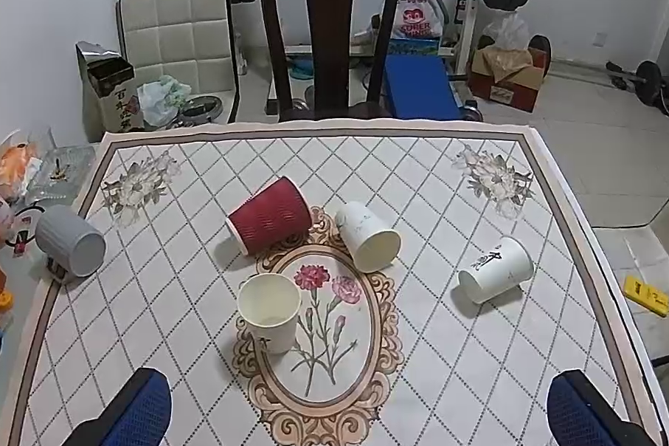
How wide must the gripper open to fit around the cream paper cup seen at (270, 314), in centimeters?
Best guess: 7.0 cm.
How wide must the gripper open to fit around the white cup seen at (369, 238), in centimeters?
Best guess: 6.4 cm.
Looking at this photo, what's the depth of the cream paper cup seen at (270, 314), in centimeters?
About 50.5 cm.
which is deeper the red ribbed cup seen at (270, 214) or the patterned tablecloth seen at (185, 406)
That would be the red ribbed cup.
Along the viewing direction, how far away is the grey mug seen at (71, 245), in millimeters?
Its depth is about 560 mm.
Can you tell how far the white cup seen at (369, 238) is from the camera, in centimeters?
Somewhere near 59.7 cm.
